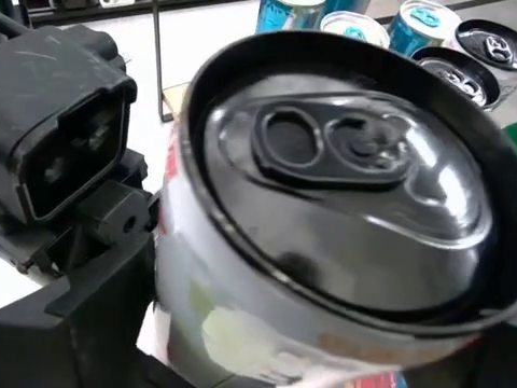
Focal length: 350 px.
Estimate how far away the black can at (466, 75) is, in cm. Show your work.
True size ≈ 5.2 cm
Edge pixels: (426, 47), (499, 98)
Apparent size = √((499 − 426)² + (98 − 47)²) = 89 px
Distance = focal length × true size / apparent size = 350 × 5.2 / 89 = 20.4 cm
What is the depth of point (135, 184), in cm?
14.9
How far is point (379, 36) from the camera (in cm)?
26.2
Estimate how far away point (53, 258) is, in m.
0.13
